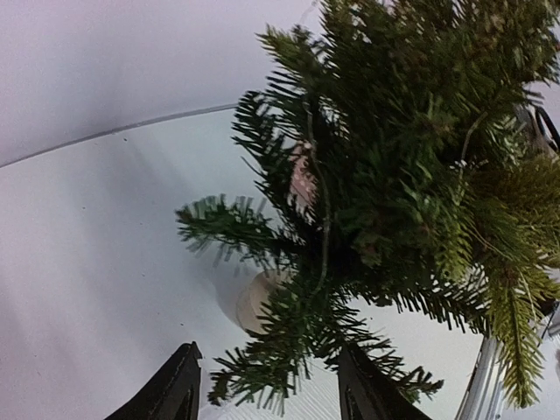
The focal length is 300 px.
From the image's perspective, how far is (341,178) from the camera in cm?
13.1

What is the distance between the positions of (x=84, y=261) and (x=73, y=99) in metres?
0.234

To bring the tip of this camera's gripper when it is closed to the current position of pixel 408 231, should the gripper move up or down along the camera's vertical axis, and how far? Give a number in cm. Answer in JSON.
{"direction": "up", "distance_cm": 4.2}

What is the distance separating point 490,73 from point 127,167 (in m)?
0.426

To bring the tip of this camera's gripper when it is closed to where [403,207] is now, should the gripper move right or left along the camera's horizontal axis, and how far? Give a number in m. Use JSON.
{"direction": "right", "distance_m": 0.050}

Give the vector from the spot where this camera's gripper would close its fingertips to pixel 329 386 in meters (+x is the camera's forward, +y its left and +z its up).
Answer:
(0.220, -0.070, -0.168)

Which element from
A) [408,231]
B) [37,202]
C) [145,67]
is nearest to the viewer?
[408,231]

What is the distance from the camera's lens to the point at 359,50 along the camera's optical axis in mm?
112

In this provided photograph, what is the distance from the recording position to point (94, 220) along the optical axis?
0.326m

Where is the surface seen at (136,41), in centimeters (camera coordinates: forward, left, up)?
(35.1, 19.3, 23.3)

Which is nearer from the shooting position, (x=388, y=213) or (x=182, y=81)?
(x=388, y=213)

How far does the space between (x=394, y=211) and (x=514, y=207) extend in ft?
0.213

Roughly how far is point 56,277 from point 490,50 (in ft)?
1.308

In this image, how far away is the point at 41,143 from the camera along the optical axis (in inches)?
13.83

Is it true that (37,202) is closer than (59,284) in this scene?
No

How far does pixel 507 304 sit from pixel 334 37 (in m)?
0.147

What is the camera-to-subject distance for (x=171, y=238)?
0.358m

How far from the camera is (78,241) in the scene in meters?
0.300

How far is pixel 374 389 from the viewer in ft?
0.206

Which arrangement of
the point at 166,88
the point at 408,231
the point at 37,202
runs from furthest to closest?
1. the point at 166,88
2. the point at 37,202
3. the point at 408,231

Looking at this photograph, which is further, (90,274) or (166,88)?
(166,88)

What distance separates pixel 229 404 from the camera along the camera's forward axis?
0.261 metres

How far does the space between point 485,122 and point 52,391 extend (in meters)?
0.384

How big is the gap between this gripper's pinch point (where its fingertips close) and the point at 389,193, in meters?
0.076

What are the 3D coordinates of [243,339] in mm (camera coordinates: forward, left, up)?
(314, 32, -153)

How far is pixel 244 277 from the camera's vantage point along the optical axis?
36.6 centimetres

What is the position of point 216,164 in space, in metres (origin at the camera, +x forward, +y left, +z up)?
(0.469, 0.089, 0.066)
